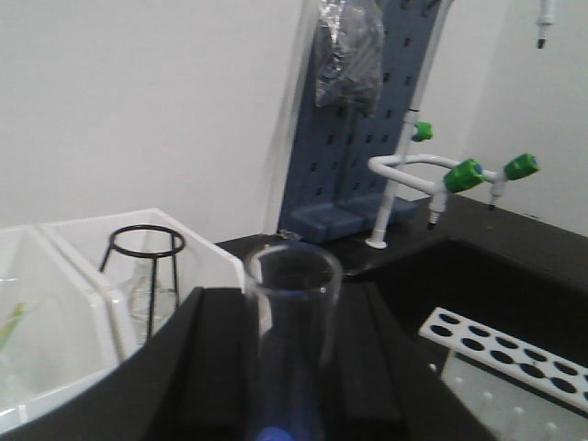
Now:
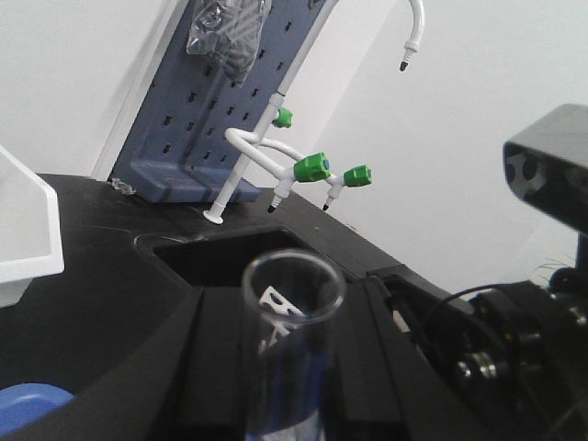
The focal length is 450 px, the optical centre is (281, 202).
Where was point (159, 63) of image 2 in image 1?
[296, 121]
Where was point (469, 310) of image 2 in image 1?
out of view
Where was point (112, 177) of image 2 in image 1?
[279, 229]
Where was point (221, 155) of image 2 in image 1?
[370, 181]
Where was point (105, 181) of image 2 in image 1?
[274, 234]
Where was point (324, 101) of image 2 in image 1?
[464, 94]
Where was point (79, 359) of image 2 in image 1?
hidden
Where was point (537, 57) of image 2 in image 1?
out of view
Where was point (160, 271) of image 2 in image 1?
hidden
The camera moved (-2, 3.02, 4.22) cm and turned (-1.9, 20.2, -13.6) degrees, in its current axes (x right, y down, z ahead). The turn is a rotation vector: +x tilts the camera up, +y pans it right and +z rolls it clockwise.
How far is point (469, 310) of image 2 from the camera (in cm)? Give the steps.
Match in image 1: out of view, so can't triangulate
Depth by eye ~ 14.1 cm
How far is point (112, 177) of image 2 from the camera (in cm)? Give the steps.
Match in image 1: (279, 229)
Lens distortion: small
Without the rotation = (279, 229) rotated by (1.9, -20.2, 13.6) degrees = (110, 194)
Disparity in y = 194 - 177 = 17 px
Pixels from centre = 194 - 202 = -8 px
Depth = (focal length * move down - pixels from centre * move ahead) / disparity = (450 * 3.02 - (-8) * 4.22) / 17 = (1359 - (-33.76)) / 17 = 1392.76 / 17 = 81.9 cm
